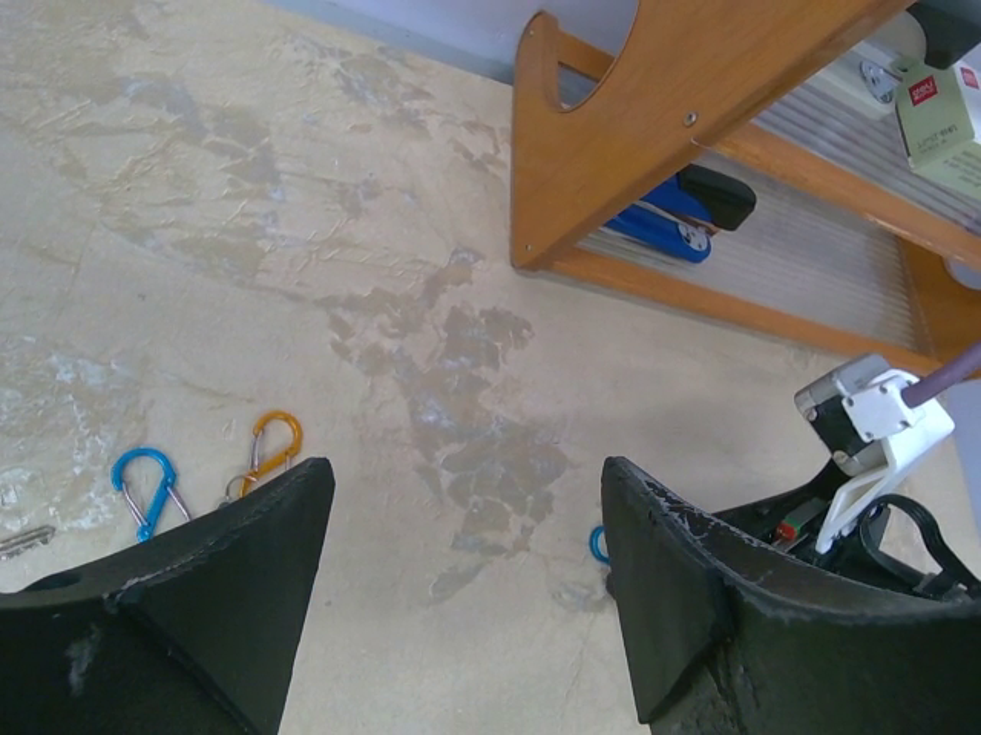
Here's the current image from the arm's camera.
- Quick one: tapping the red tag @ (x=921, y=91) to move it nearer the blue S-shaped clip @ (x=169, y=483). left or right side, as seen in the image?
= right
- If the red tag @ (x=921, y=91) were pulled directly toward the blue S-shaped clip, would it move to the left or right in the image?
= left
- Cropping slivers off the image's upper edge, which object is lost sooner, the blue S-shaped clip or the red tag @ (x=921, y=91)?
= the red tag
